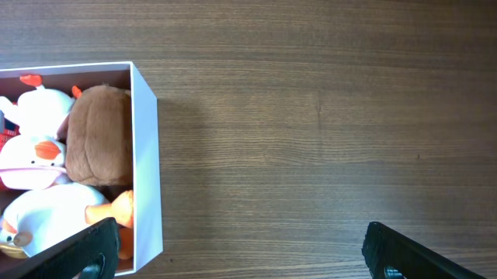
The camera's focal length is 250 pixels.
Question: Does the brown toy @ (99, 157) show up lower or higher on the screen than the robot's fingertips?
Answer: higher

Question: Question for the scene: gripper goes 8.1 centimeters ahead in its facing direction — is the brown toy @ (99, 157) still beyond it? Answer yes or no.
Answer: yes

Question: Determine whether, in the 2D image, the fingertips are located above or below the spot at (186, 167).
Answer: below

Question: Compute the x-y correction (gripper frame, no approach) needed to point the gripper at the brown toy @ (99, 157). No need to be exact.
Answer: left: 14 centimeters, then down: 4 centimeters

